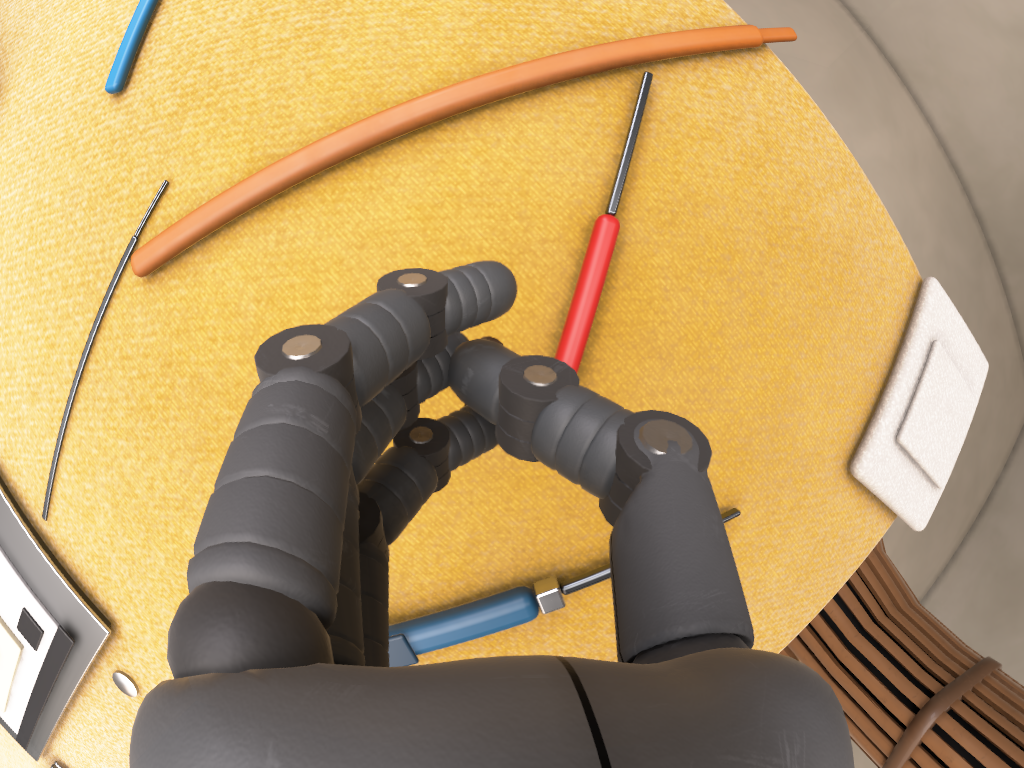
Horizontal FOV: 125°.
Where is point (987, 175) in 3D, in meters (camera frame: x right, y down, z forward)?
(1.724, -0.756, 0.939)

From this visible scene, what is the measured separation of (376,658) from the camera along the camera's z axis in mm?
78

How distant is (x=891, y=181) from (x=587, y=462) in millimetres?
1655

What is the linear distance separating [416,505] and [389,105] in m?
0.222

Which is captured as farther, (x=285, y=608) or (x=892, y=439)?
(x=892, y=439)

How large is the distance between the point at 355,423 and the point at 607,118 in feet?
0.799

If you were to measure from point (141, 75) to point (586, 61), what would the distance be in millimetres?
301

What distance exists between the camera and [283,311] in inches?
9.22

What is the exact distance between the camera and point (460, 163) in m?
0.234

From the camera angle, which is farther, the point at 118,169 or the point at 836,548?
the point at 836,548

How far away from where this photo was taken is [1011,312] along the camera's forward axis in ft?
3.850

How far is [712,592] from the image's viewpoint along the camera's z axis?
0.064 meters

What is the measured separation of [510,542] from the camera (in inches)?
10.32

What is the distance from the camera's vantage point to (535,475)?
0.259 metres

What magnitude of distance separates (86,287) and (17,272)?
9.5cm

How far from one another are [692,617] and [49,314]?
395mm

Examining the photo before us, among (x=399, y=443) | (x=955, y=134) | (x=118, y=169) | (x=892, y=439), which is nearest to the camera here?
(x=399, y=443)

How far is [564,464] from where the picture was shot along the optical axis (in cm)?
10.2

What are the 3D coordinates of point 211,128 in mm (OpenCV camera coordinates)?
(-183, -156, 215)

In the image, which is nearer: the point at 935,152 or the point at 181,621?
the point at 181,621

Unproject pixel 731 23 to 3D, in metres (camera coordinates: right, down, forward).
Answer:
(0.155, -0.255, 0.237)

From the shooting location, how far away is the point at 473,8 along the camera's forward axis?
22.2 centimetres

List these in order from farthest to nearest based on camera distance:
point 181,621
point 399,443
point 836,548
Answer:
point 836,548, point 399,443, point 181,621
